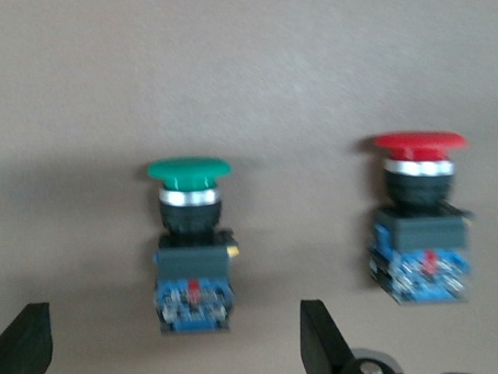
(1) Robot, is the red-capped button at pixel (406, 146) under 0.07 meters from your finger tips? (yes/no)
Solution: no
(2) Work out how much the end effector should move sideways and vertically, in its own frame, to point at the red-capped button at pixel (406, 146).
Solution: right: 0.102 meters, up: 0.060 meters
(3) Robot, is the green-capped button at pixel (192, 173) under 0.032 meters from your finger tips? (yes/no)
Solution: no
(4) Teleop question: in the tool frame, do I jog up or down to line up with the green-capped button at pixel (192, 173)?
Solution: up
